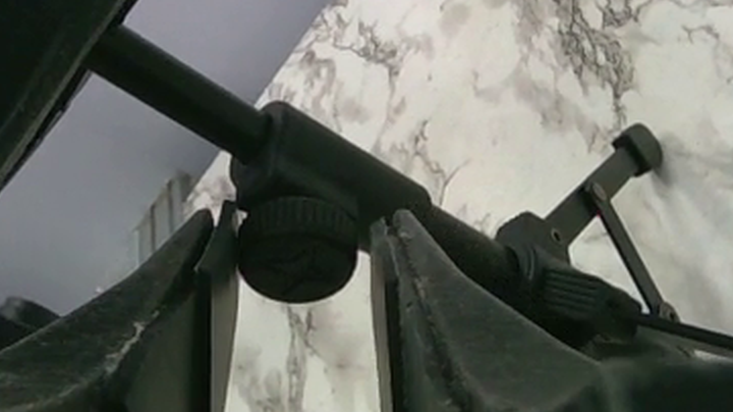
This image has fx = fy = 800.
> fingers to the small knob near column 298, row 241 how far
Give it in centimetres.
1.2
